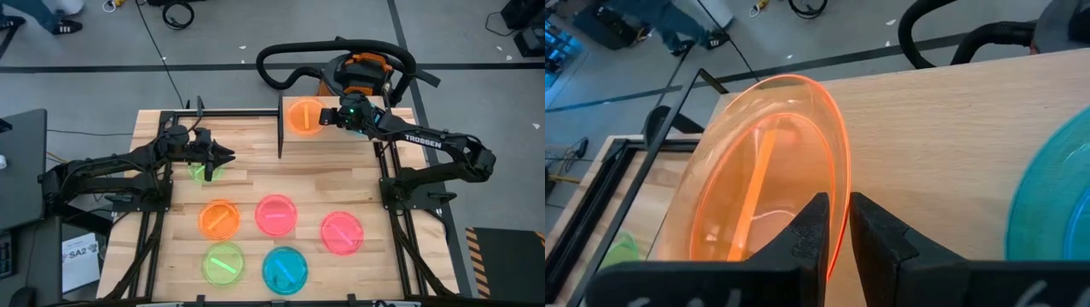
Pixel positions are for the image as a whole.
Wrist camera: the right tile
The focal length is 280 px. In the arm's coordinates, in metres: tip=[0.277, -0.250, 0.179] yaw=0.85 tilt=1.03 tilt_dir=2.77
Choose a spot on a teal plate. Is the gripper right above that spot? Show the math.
Teal plate: at (1056, 200)
Going straight down, the gripper lands at: (872, 227)
Gap right in the image ~ 0.074 m
Gap up in the image ~ -0.002 m
Image right, in the arm's axes = (cos(yaw), sin(yaw)) = (cos(0.85), sin(0.85)) = (0.660, 0.751)
Image up, in the arm's axes = (-sin(yaw), cos(yaw)) = (-0.751, 0.660)
Move = gap right * image right + gap up * image up = 0.074 * (0.660, 0.751) + (-0.002) * (-0.751, 0.660) = (0.050, 0.054) m
Goal = tip + move = (0.277, -0.250) + (0.050, 0.054) = (0.327, -0.196) m
Distance to move = sqrt(0.050**2 + 0.054**2) = 0.074 m
Lined up (within 0.02 m)? 0.074 >= 0.02, so no
